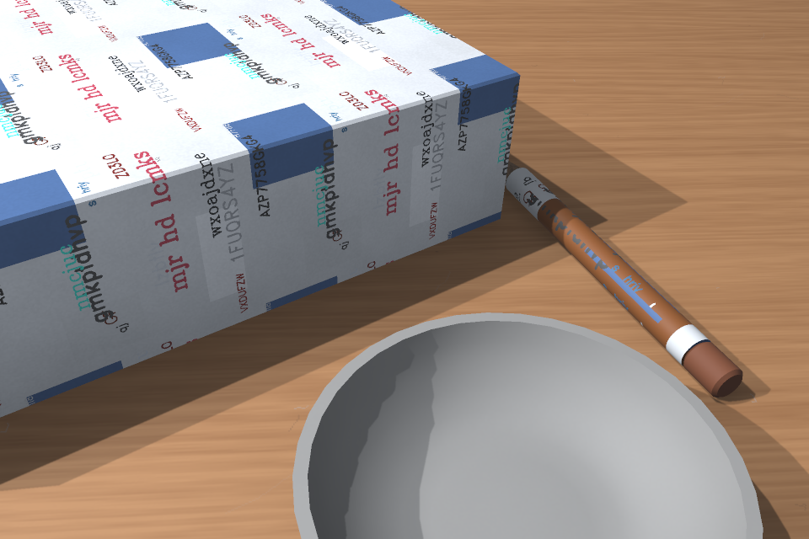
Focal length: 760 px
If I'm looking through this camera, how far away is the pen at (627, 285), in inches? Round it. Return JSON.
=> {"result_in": 9}
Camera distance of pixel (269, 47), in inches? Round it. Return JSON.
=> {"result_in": 9}
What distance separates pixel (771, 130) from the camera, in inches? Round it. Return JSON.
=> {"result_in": 13}
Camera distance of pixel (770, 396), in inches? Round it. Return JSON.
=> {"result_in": 8}
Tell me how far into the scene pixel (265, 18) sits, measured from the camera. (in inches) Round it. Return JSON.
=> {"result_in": 10}
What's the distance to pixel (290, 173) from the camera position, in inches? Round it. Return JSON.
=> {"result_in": 8}
